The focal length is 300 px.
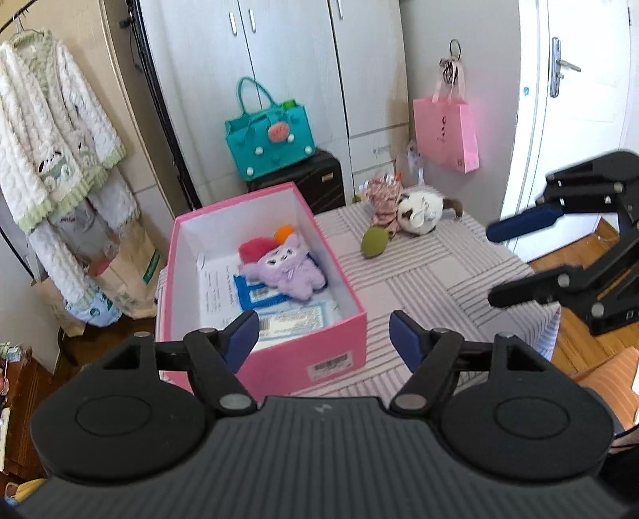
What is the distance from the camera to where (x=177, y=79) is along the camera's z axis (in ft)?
2.865

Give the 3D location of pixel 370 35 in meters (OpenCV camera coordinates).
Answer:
(0.204, -0.897, 1.027)

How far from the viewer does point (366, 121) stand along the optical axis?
1270mm

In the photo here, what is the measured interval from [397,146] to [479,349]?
1.460 meters

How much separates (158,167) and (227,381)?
1.354m

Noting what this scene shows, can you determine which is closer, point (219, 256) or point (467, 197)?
point (219, 256)

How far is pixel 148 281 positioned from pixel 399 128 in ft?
4.367

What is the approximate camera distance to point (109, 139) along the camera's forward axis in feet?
2.782

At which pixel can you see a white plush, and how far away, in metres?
[419,210], 0.463 metres

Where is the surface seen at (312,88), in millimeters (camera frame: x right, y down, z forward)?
(-39, -642, 1093)

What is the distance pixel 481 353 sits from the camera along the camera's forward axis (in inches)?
3.38

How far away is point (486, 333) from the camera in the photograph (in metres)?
0.336

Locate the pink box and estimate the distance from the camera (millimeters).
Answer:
[336,339], 270 millimeters

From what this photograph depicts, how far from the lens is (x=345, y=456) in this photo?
42 mm

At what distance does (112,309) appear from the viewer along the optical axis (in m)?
1.035

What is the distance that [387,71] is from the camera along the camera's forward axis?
1.157 m

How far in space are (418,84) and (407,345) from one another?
1363mm

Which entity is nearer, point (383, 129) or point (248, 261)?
point (248, 261)
